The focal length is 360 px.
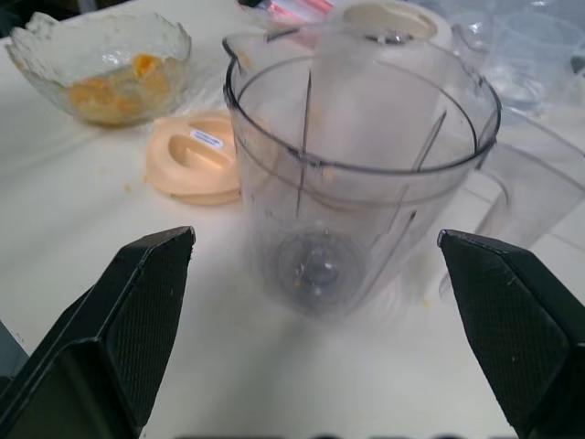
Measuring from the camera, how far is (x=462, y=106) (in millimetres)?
187

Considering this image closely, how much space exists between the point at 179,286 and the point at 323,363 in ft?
0.639

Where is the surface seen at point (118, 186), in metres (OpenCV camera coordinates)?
(-0.170, -0.033, 0.360)

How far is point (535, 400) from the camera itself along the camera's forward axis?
0.063 m

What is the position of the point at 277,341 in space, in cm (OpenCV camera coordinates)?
(-0.8, 9.0, 26.6)

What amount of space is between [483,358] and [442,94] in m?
0.165

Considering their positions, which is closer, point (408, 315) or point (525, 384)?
point (525, 384)

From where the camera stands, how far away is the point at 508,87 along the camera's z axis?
50.1cm

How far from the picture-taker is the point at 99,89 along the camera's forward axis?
37.6 cm

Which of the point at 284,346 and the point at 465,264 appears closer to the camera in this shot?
the point at 465,264

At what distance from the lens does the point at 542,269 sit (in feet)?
0.230

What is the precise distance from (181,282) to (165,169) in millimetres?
287

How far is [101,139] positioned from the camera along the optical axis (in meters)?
0.403

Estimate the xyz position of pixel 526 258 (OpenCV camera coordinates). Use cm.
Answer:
(4.9, 0.8, 7.4)

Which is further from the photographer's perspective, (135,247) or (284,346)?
(284,346)

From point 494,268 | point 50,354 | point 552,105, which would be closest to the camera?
point 50,354

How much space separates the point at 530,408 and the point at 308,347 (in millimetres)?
210

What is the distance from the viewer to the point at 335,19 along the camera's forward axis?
0.316m

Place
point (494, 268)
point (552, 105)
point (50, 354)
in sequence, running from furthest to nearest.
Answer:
point (552, 105)
point (494, 268)
point (50, 354)

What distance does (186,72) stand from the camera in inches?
16.76

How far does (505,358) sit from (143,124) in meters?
0.435

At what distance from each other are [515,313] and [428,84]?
174 millimetres

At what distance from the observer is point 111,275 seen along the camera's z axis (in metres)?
0.067
